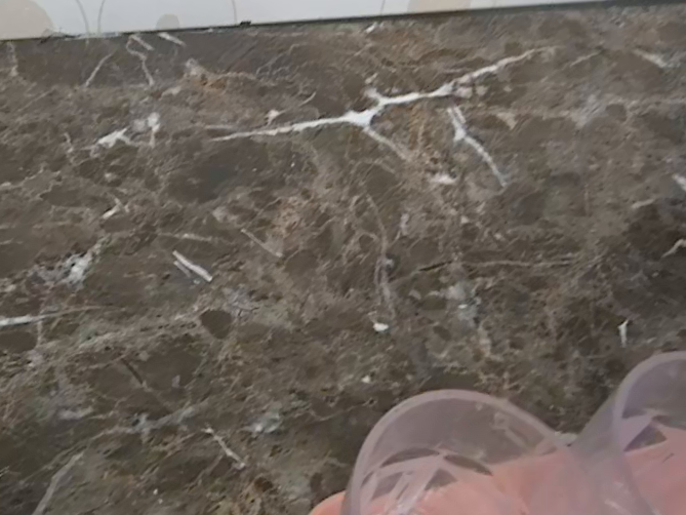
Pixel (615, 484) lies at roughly 248 mm from the camera.
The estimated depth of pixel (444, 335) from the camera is 375 mm.
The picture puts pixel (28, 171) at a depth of 372 mm.
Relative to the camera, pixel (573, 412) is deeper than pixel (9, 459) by 85 mm.
